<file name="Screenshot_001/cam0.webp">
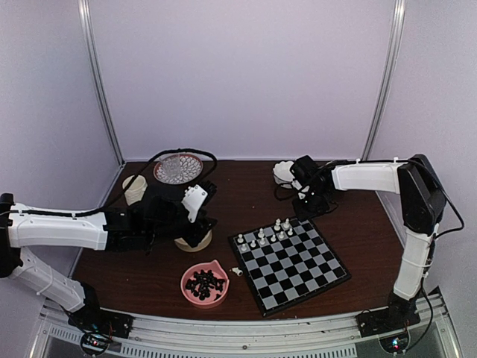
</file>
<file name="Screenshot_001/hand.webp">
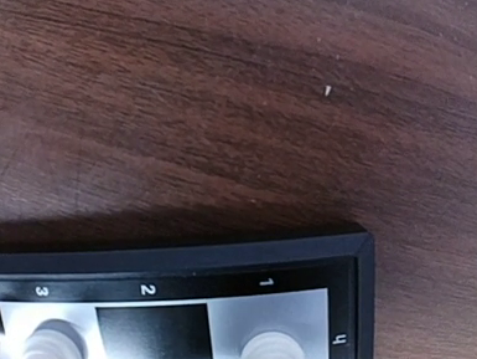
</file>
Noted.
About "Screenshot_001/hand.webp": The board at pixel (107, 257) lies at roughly 109 millimetres from the camera.
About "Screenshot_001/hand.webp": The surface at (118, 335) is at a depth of 110 millimetres.
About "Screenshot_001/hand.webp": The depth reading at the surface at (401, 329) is 130 millimetres.
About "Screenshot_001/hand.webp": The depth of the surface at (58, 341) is 105 millimetres.
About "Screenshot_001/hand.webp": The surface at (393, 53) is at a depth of 121 millimetres.
